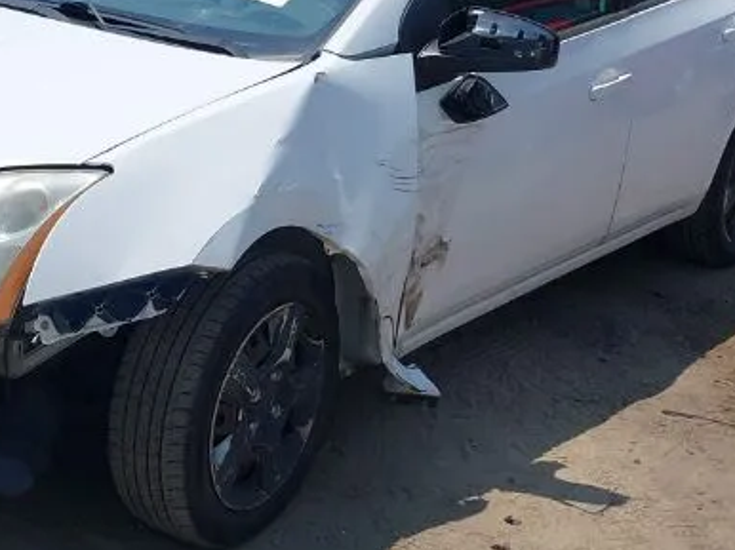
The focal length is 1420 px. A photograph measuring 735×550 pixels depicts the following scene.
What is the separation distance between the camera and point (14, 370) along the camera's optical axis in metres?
3.00

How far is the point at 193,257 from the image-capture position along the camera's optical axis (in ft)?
10.1

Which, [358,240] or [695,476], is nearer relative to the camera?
[358,240]

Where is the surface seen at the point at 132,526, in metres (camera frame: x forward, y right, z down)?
(3.63, -0.60, 0.64)

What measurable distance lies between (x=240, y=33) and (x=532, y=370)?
1.70m

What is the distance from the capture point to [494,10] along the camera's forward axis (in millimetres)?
3988

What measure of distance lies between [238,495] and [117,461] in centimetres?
37

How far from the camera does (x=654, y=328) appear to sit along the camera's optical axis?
531cm

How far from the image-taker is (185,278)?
3.09 meters

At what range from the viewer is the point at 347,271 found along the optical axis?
3.67m

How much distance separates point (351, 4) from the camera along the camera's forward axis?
3.72 metres

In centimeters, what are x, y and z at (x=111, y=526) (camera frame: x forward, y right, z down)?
(362, -65, 64)

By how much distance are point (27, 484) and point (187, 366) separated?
43cm

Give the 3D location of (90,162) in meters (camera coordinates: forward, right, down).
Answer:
(3.05, -0.60, -0.24)

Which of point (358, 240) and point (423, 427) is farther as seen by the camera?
point (423, 427)

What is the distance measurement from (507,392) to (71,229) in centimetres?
203

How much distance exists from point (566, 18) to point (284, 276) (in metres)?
1.58

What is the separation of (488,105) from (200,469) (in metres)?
1.27

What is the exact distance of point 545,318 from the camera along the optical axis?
17.2 ft

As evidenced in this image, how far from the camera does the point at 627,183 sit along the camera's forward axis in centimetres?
480
